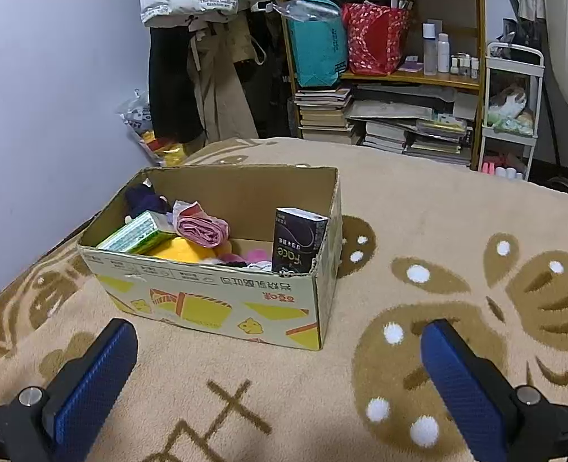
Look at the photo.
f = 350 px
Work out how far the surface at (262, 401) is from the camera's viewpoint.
276 millimetres
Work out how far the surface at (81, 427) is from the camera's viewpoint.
65 millimetres
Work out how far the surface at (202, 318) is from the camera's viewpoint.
318 millimetres
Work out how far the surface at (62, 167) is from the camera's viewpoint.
1085 millimetres
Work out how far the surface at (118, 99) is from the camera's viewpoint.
1194 millimetres
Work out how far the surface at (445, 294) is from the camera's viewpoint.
332 millimetres
